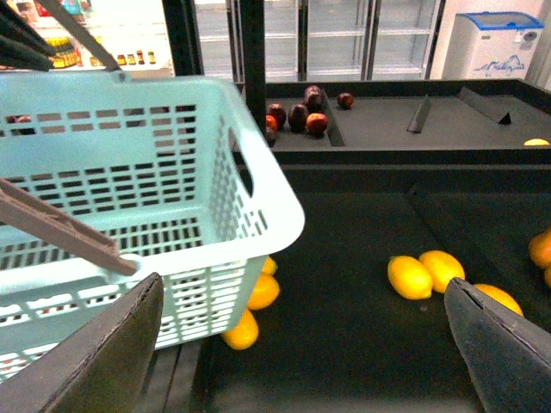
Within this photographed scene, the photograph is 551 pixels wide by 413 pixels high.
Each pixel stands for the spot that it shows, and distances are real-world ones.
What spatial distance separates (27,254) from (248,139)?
337mm

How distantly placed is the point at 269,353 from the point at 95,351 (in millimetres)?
488

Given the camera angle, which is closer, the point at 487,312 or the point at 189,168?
the point at 487,312

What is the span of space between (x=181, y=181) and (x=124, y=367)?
408mm

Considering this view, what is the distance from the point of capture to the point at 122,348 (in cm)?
7.7

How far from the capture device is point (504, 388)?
78mm

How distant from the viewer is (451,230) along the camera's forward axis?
2.442 feet

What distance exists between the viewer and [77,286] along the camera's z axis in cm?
19.5

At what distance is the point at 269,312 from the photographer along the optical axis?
1.884 feet

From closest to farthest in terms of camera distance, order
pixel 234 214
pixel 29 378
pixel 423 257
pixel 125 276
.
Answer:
1. pixel 29 378
2. pixel 125 276
3. pixel 234 214
4. pixel 423 257

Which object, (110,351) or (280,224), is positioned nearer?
(110,351)

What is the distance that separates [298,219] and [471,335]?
0.522ft

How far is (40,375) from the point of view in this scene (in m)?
0.062

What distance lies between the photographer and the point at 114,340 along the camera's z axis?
0.242ft

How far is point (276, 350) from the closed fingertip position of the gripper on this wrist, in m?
0.463

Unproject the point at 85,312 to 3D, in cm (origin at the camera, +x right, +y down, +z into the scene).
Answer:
(-12.9, 6.9, 23.0)

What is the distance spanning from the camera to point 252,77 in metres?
0.812

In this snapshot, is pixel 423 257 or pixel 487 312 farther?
pixel 423 257

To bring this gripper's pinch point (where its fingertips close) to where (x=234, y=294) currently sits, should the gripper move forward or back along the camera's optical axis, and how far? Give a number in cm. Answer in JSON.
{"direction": "forward", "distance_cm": 18.5}

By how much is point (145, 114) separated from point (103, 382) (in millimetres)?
379

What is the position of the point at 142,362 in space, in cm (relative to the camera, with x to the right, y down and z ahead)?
(-3.4, 3.9, 8.7)

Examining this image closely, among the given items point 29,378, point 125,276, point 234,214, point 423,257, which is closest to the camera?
point 29,378

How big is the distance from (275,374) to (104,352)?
1.543ft

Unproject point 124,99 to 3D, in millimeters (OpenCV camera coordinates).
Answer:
(-171, -126, 386)

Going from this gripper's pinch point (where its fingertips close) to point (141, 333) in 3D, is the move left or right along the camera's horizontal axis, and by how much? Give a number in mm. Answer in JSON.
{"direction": "left", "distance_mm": 42}

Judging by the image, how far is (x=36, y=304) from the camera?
20.6 centimetres

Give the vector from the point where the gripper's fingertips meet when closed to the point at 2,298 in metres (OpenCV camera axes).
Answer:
(-0.156, 0.025, 0.083)
